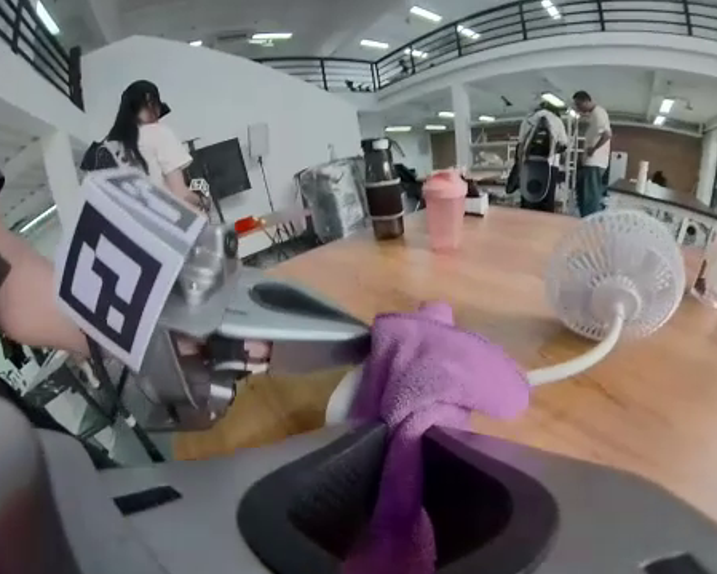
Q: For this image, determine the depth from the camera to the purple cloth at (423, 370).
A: Approximately 102 mm.
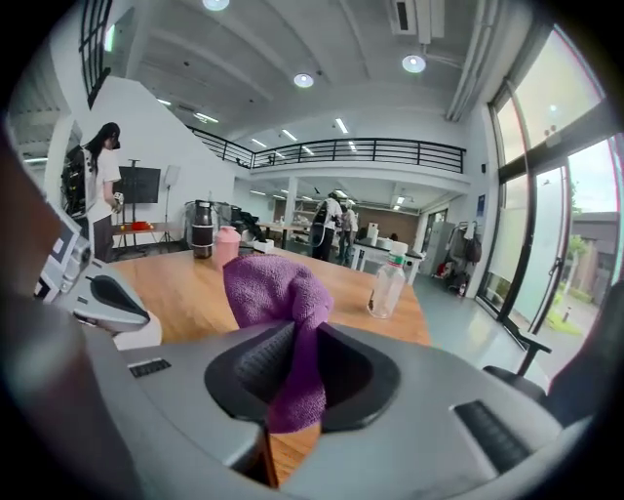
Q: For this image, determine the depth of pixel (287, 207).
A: Approximately 4854 mm.
